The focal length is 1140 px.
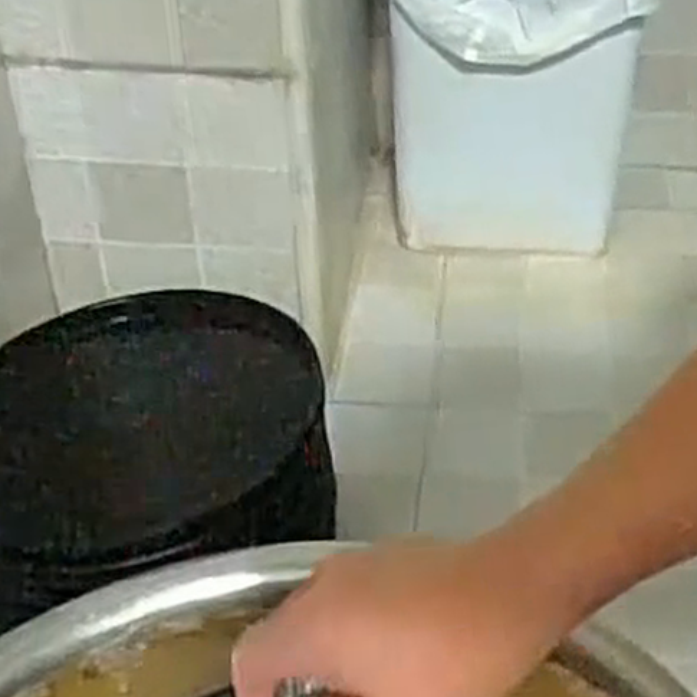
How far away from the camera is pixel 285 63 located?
799 millimetres

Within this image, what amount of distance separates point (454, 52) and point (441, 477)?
35.4 cm

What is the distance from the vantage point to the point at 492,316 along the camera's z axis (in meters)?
1.05

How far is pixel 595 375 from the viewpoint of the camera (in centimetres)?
100.4

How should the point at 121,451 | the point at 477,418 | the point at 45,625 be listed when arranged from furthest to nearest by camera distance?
the point at 477,418, the point at 121,451, the point at 45,625

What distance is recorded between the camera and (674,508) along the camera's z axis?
1.447ft

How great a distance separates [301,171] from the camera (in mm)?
866

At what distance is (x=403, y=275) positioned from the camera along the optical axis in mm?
1082

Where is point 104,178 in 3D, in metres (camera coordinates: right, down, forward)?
(-0.179, -0.129, 0.877)

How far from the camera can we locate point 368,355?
100.2cm

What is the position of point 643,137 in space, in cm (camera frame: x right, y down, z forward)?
(31.7, -22.7, 118.7)

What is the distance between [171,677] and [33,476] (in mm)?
220

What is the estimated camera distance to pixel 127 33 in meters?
0.80

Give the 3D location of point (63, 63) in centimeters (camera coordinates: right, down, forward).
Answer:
(-19.8, -20.1, 81.8)

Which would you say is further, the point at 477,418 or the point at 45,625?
the point at 477,418

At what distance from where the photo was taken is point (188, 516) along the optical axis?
32.59 inches

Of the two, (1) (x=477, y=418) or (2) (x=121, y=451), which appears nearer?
(2) (x=121, y=451)

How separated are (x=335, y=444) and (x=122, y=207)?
0.24m

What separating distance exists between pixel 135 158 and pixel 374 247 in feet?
0.98

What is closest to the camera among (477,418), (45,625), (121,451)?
(45,625)

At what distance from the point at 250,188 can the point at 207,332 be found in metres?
0.12

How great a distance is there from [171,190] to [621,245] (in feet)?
1.51
